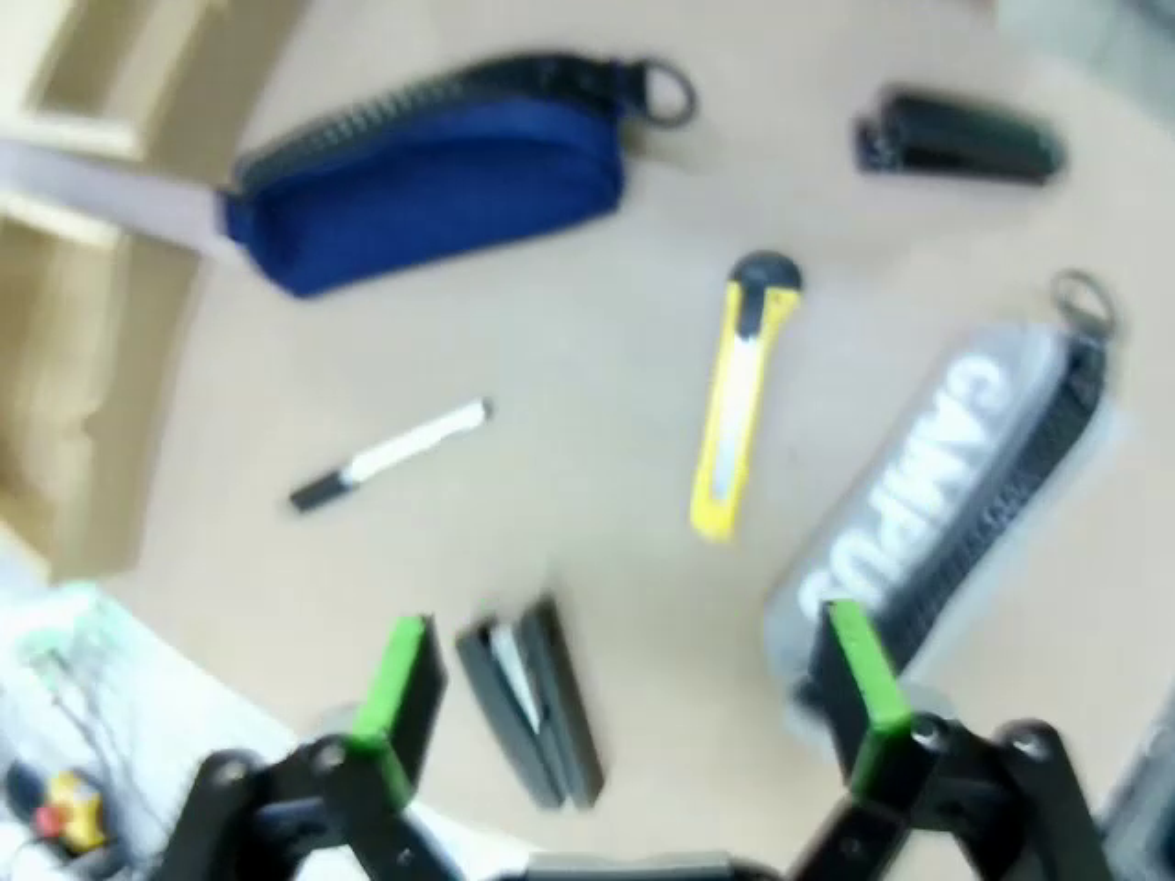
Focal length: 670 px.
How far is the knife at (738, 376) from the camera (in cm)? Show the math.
Physical size ≈ 14.6 cm
Edge pixels: (696, 529), (774, 252)
Size in the image = √((774 − 696)² + (529 − 252)²) = 288 px
Depth = focal length × physical size / size in the image = 670 × 14.6 / 288 = 34.0 cm
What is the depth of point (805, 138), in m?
0.320
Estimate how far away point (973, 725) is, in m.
0.319
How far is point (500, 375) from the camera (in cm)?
35.5
